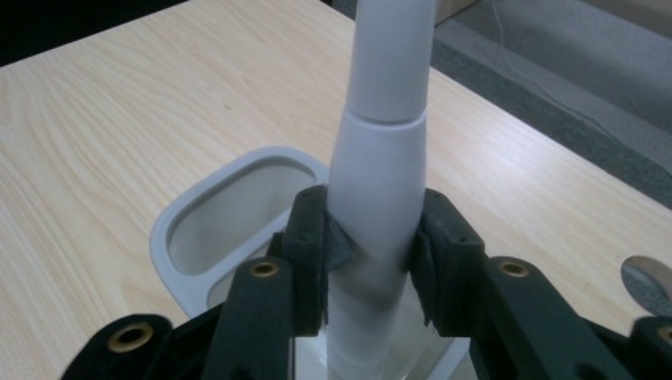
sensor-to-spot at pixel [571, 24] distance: 139 centimeters
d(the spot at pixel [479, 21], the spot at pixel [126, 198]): 148 centimeters
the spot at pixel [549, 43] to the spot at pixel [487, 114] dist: 127 centimeters
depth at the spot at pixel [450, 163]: 30 centimeters
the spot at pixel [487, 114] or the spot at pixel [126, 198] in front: the spot at pixel [126, 198]
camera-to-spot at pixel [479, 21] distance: 136 centimeters
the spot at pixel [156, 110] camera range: 32 centimeters
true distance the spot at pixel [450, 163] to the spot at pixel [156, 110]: 27 centimeters
